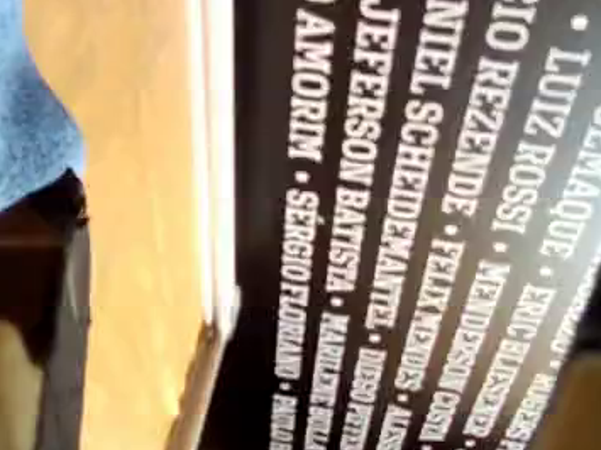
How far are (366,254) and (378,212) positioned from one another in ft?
0.196

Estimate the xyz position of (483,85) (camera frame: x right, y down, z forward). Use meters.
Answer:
(0.131, -0.101, 0.670)

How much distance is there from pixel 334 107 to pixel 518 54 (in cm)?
14.4

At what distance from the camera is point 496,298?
848 millimetres

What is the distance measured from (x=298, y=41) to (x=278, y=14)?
2.7cm

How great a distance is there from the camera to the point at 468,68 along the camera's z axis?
66.1 centimetres

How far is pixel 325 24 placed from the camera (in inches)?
25.78

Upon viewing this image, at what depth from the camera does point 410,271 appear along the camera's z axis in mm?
843

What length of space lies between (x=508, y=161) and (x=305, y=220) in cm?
19.2

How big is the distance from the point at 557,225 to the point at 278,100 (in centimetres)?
25.3

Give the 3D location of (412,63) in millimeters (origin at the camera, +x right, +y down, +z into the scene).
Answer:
(80, -117, 666)

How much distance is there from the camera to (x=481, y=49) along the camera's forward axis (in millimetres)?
647

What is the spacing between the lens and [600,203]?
0.735 metres

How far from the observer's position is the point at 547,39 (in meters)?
0.632

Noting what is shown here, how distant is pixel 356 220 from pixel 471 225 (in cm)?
9.9

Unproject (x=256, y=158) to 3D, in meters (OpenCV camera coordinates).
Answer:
(-0.038, -0.057, 0.770)

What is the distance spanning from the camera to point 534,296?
0.837 m

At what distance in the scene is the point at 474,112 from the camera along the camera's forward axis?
689 millimetres
